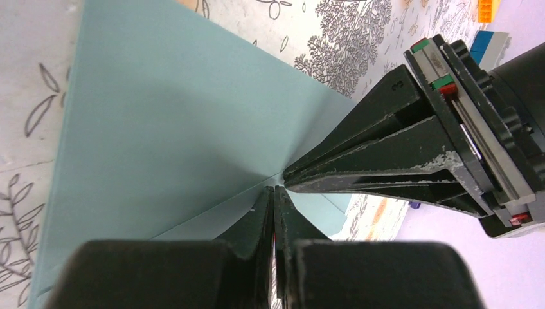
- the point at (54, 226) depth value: 0.08 m
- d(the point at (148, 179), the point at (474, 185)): 0.13 m
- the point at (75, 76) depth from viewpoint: 0.07 m
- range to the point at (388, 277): 0.03 m
